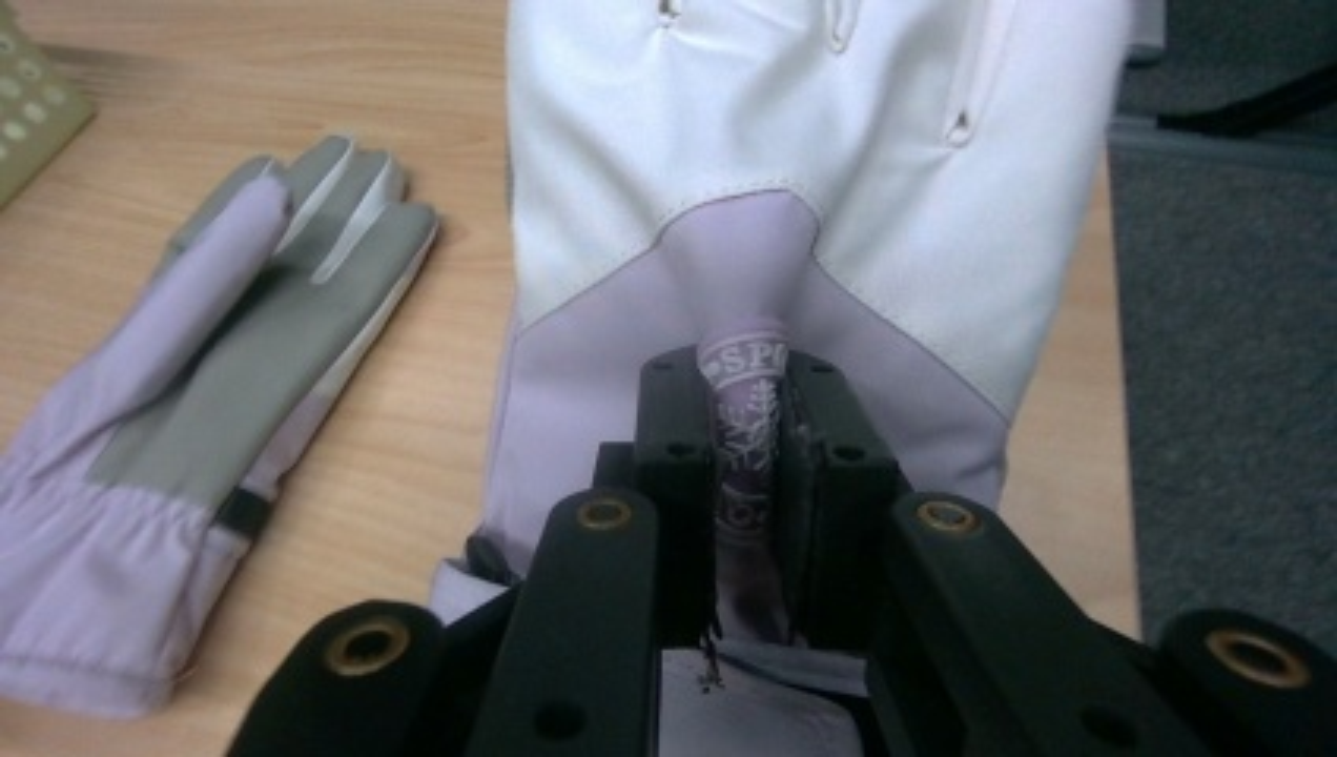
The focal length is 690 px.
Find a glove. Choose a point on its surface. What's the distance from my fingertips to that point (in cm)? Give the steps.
Where the fingertips would meet: at (721, 417), depth ≈ 11.2 cm
Glove: at (159, 443), depth ≈ 23.6 cm
Forward = object depth - fingertip depth = 23.6 - 11.2 = 12.4 cm
Right of the fingertips ≈ -18.5 cm
Down from the fingertips ≈ 1.6 cm
Total distance = sqrt(forward^2 + right^2 + down^2) = sqrt(12.4^2 + (-18.5)^2 + 1.6^2) = 22.3 cm
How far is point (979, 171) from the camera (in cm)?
12.0
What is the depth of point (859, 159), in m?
0.114
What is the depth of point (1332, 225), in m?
0.998
